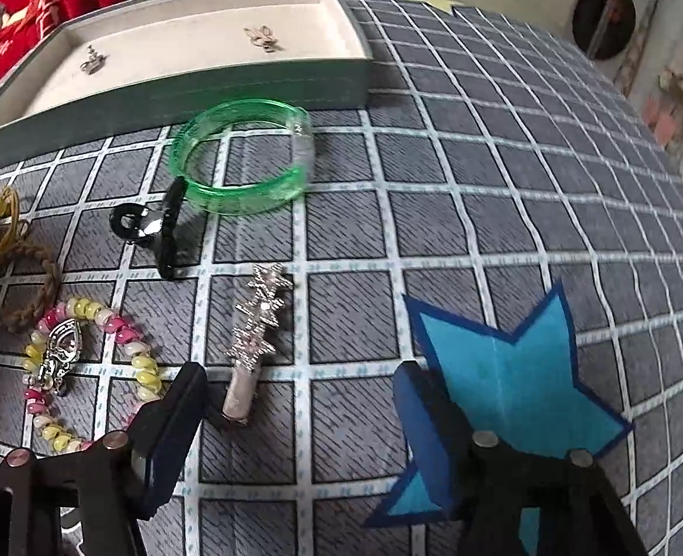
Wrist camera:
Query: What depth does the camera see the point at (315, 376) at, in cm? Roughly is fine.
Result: 12 cm
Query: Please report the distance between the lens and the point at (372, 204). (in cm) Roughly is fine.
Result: 16 cm
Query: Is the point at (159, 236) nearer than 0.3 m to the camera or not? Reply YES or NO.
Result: YES
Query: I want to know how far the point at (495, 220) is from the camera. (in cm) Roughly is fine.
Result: 17 cm
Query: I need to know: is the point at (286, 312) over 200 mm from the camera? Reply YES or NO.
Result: NO
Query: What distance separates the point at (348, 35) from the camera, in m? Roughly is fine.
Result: 0.21 m
